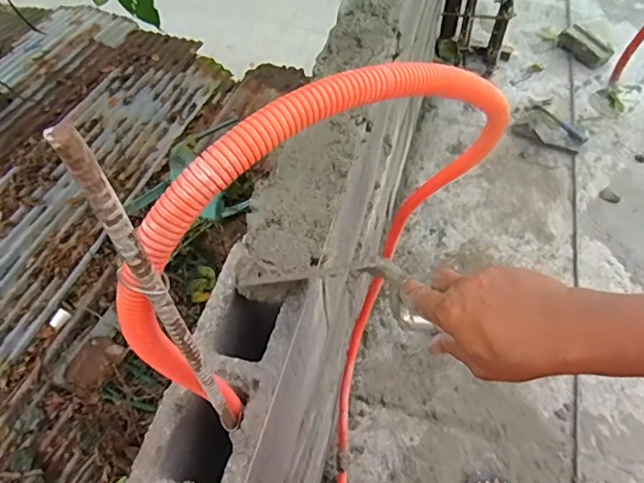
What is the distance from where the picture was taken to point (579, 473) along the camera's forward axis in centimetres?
130.7

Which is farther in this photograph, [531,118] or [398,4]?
[531,118]

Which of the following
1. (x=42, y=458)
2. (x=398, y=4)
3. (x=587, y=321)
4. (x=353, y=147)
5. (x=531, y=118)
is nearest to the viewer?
(x=587, y=321)

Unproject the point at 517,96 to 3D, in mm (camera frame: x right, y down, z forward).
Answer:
(811, -601, 2176)

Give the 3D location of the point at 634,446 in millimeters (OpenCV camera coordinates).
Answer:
(787, 517, 1323)

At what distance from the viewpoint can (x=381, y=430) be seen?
4.445 ft

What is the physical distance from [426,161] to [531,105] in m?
0.537

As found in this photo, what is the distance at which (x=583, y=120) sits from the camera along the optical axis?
200.9 cm

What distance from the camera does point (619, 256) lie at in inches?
65.74

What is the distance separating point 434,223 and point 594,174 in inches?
25.08

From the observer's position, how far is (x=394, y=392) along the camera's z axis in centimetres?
139.8

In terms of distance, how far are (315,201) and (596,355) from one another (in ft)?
1.109

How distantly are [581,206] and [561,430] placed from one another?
79.7 cm

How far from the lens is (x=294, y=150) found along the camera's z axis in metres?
0.637

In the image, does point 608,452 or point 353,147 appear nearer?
point 353,147

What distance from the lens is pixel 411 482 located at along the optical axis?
4.225ft

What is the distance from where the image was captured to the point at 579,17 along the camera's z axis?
8.203 feet

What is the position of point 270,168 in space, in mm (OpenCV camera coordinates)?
(-61, -86, 622)

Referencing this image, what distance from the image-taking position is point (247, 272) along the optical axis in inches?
21.37

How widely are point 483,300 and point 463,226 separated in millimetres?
1388

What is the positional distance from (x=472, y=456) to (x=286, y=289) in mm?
1015

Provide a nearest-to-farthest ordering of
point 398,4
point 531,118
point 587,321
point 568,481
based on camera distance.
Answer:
point 587,321 < point 398,4 < point 568,481 < point 531,118

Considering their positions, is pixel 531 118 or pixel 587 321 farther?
pixel 531 118
